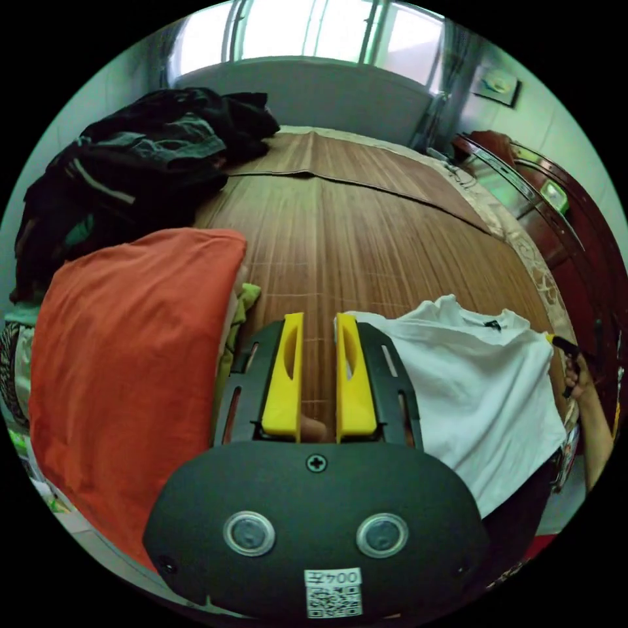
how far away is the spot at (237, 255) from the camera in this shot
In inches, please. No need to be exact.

8 inches

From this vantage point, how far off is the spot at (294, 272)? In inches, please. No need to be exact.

12 inches

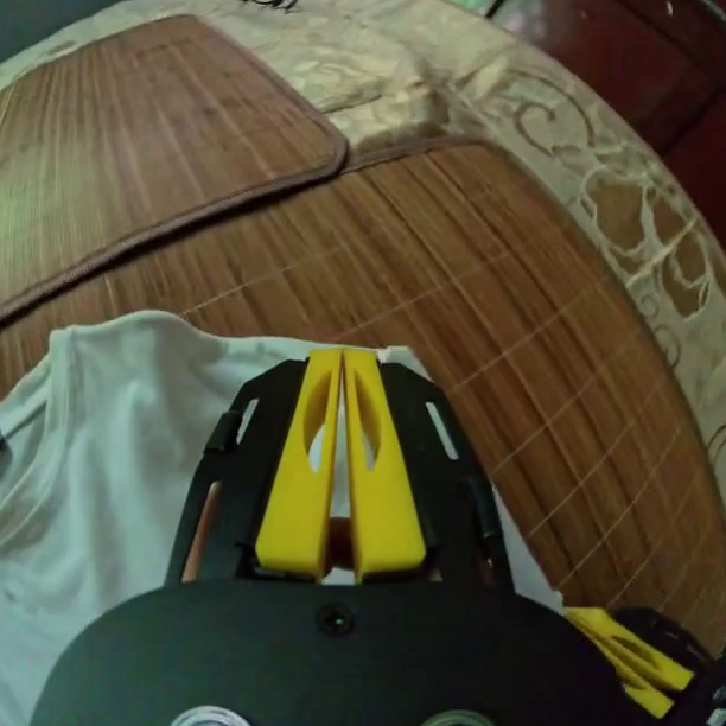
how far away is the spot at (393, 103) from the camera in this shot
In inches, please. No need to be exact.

14 inches

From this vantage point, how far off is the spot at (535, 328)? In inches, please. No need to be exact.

11 inches

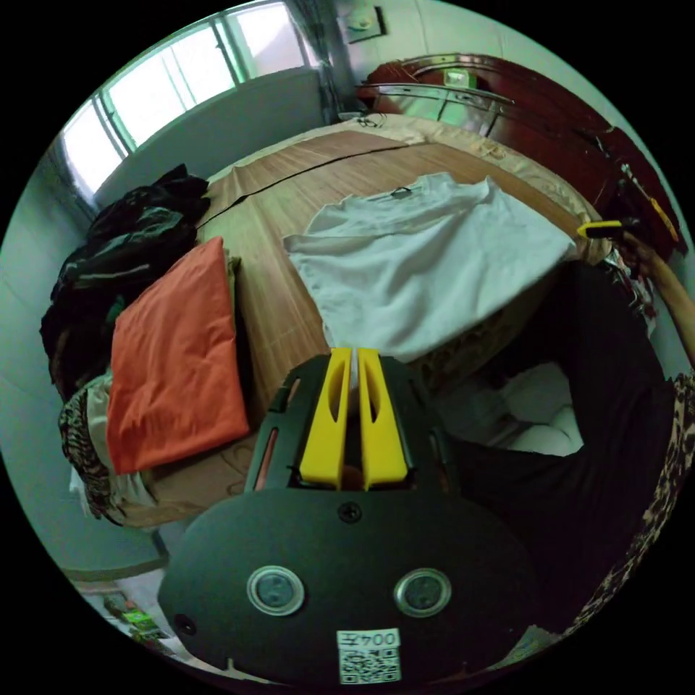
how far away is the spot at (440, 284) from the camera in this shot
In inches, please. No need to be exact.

13 inches

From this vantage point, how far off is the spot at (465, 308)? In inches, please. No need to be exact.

12 inches

